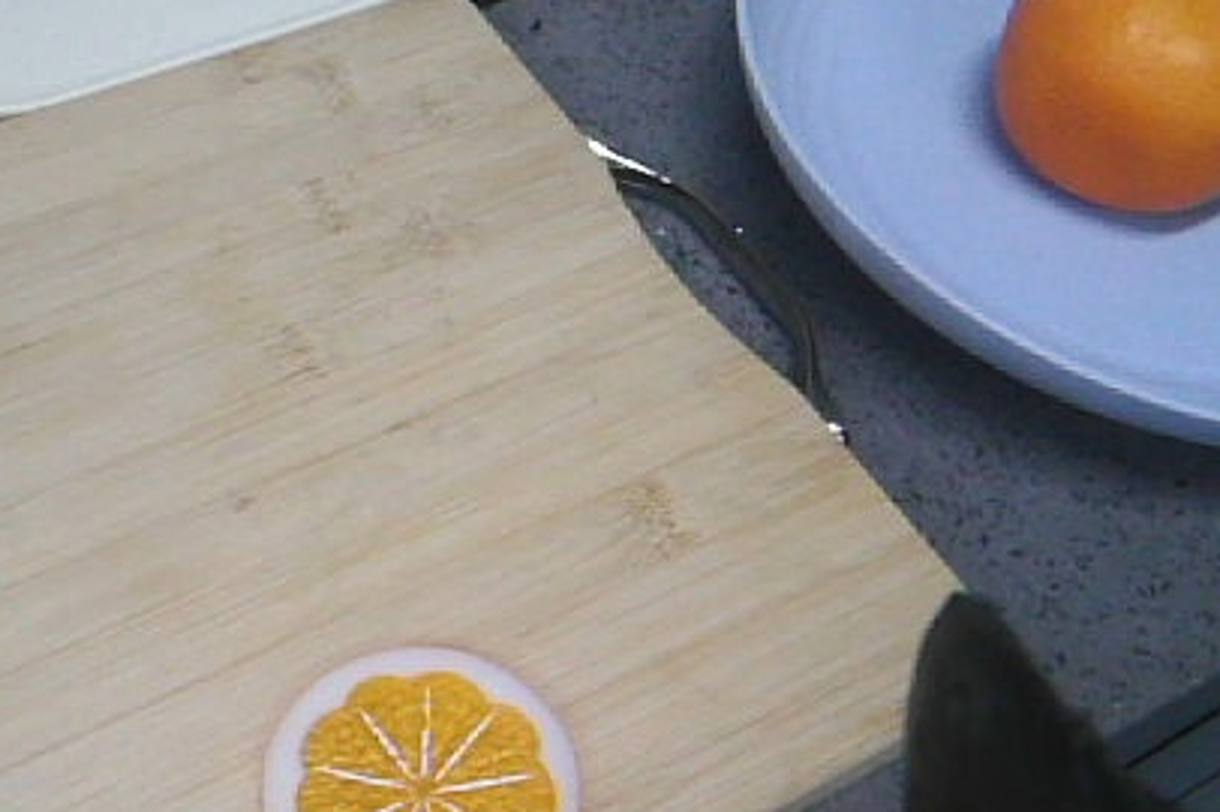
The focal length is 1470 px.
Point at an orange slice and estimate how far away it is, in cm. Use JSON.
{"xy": [425, 783], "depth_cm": 27.2}
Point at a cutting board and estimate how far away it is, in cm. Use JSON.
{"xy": [163, 395], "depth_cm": 32.5}
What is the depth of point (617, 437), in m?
0.324
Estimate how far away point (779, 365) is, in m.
0.359
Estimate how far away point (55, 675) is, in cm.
28.5
